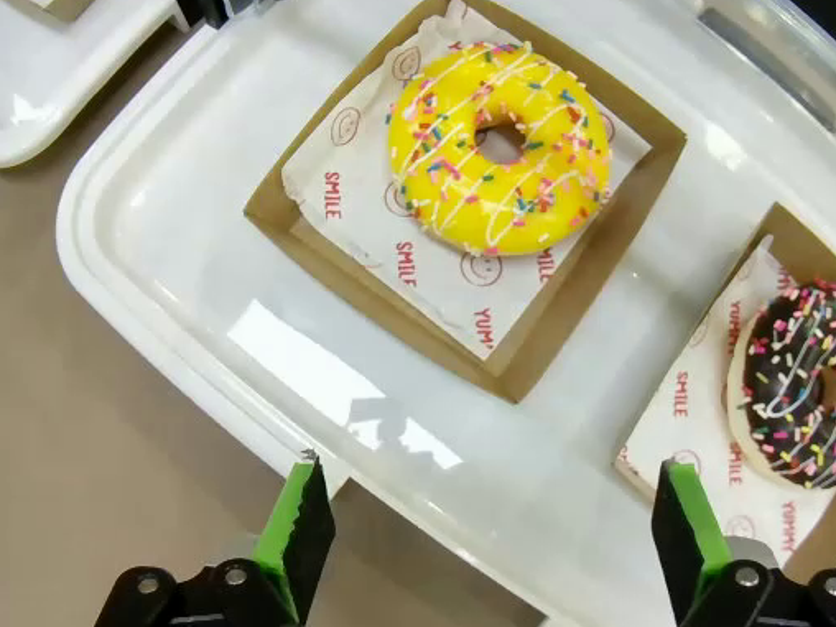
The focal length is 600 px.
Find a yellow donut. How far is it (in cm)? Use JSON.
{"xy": [487, 208], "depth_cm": 22.4}
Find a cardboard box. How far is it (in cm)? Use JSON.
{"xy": [525, 352], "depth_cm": 24.6}
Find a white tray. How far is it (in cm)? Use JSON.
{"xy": [517, 487], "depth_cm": 24.1}
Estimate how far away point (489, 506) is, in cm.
23.8
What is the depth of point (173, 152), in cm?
24.4
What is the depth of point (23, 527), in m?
0.219
